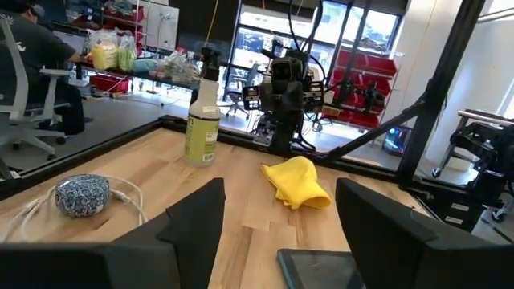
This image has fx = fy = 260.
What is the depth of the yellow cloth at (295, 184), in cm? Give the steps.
Actual size ≈ 10.1 cm
Opposite edges: (275, 195), (316, 175)
Size in pixels = √((316 - 275)² + (195 - 175)²) = 46 px
Depth = focal length × actual size / size in pixels = 260 × 10.1 / 46 = 57.1 cm
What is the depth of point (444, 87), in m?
0.627
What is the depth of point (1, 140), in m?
2.062
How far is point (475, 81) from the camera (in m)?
3.219
